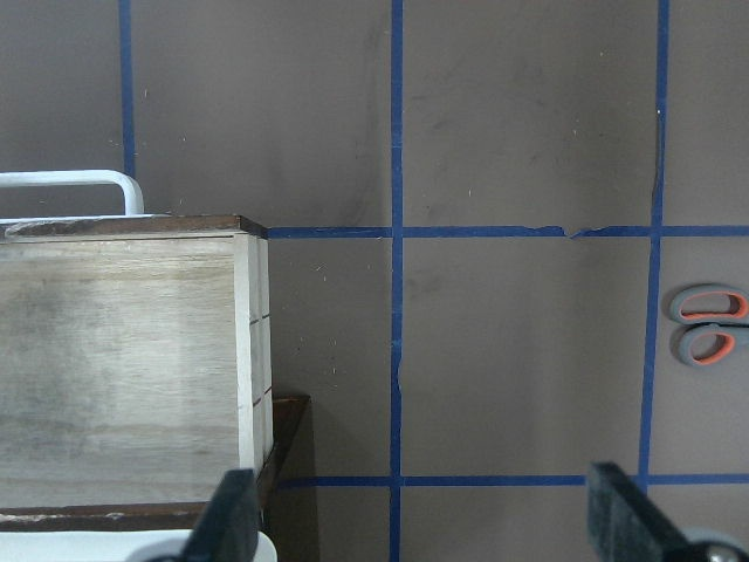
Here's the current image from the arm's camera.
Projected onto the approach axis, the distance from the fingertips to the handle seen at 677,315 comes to 34.7 centimeters.
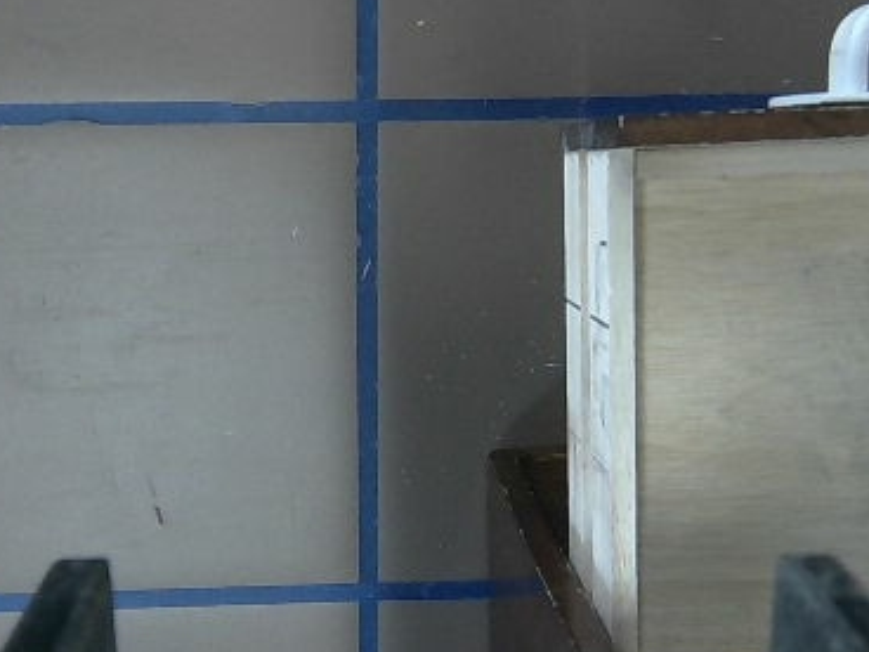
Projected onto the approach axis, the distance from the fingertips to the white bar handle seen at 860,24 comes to 21.6 centimeters.
